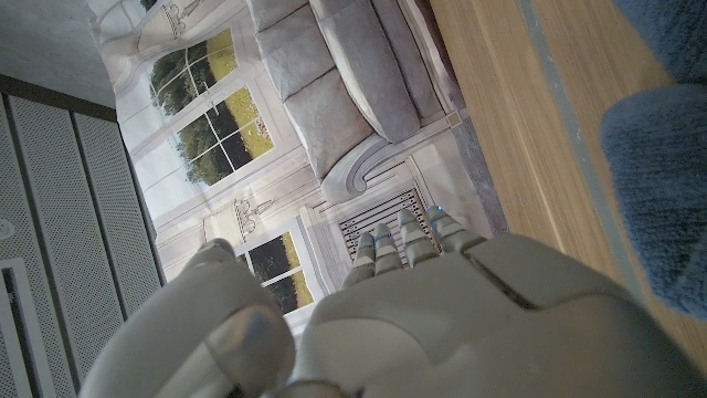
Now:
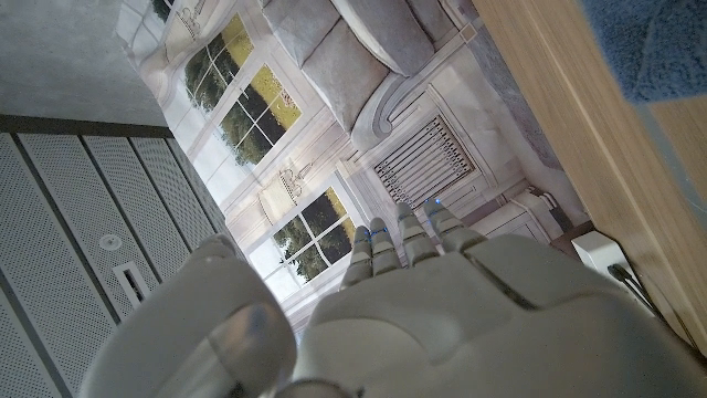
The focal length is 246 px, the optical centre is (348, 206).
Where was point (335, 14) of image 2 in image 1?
[329, 62]
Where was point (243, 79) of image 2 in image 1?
[218, 93]
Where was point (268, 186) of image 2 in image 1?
[218, 213]
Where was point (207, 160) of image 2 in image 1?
[152, 166]
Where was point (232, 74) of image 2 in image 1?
[206, 85]
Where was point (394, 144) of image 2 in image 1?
[365, 205]
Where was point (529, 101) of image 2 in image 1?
[501, 199]
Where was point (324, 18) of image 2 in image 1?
[318, 62]
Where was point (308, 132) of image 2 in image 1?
[277, 167]
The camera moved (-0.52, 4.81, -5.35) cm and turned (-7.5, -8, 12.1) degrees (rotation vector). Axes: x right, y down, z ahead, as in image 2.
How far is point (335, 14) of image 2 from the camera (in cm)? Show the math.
Same point in image 1: (329, 62)
Lens distortion: small, but non-square pixels can throw off triangulation
Estimated depth ≈ 57.1 cm
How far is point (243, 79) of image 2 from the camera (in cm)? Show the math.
Same point in image 1: (218, 93)
Lens distortion: small, but non-square pixels can throw off triangulation
Estimated depth ≈ 67.2 cm
